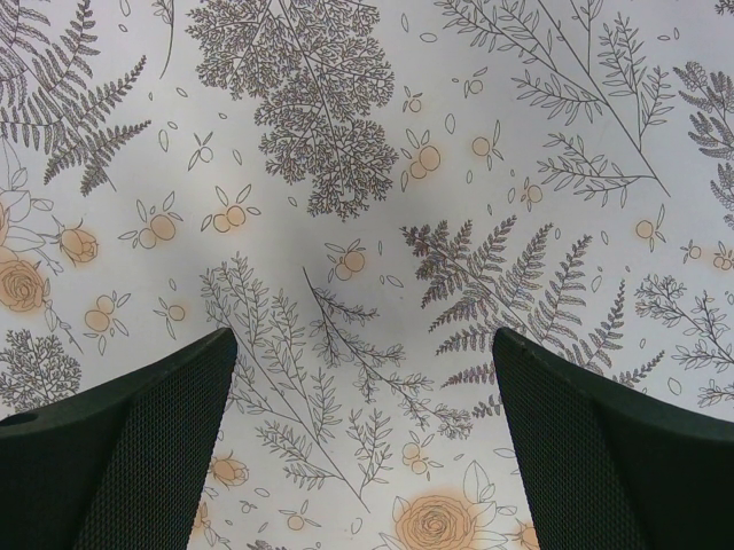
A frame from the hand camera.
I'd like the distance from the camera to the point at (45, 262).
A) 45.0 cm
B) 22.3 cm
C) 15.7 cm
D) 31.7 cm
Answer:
B
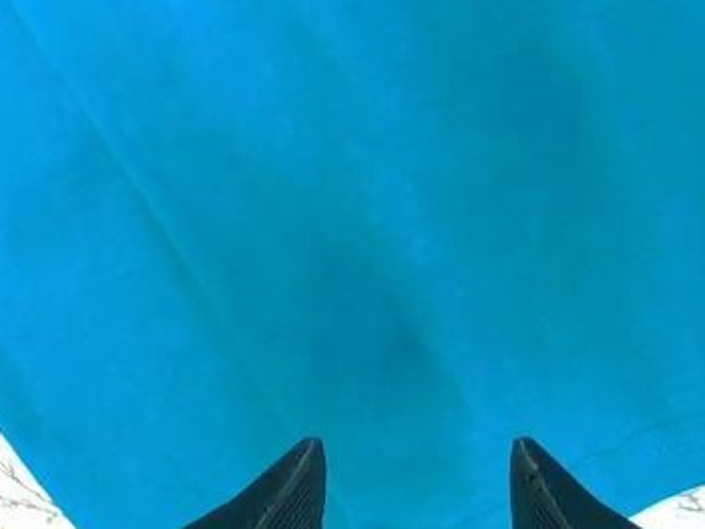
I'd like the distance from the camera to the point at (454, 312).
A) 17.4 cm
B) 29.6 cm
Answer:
A
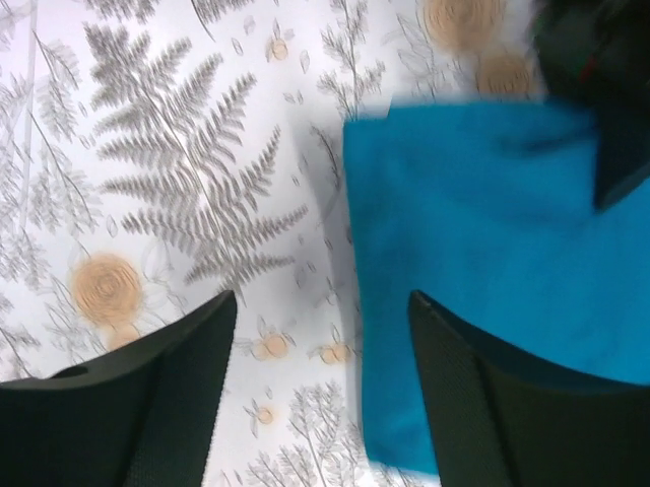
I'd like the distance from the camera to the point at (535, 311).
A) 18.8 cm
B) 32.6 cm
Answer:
A
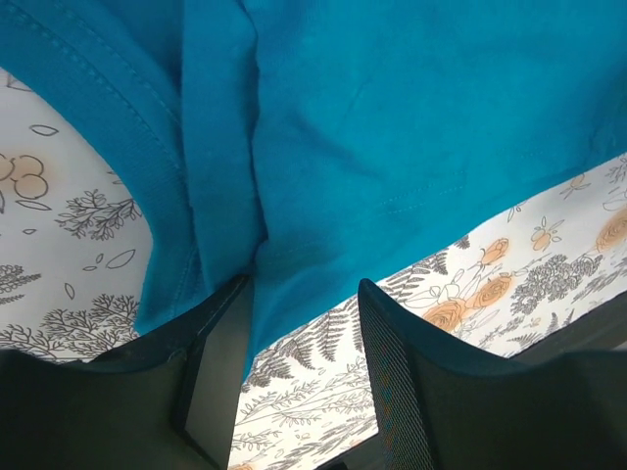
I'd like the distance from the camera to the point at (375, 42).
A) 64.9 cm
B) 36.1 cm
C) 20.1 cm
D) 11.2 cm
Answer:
D
